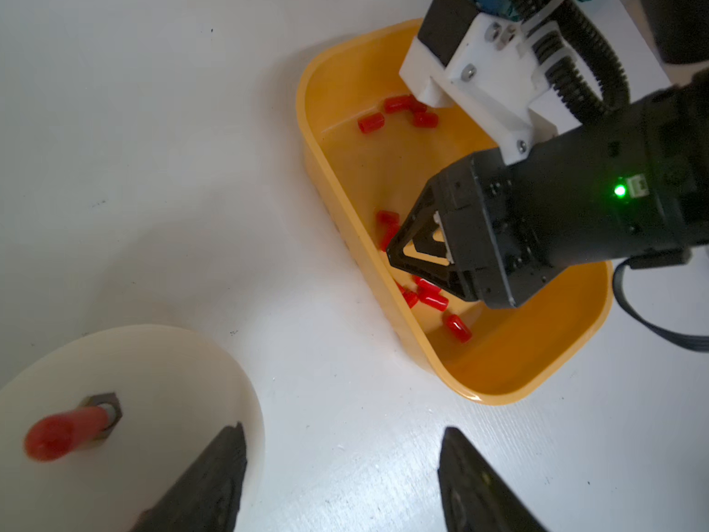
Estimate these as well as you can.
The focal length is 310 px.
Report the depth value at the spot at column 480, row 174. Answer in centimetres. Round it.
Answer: 15
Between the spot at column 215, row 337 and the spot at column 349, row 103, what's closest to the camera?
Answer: spot at column 215, row 337
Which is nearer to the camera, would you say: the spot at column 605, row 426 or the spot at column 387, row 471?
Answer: spot at column 387, row 471
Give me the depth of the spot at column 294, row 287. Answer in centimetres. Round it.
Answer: 23
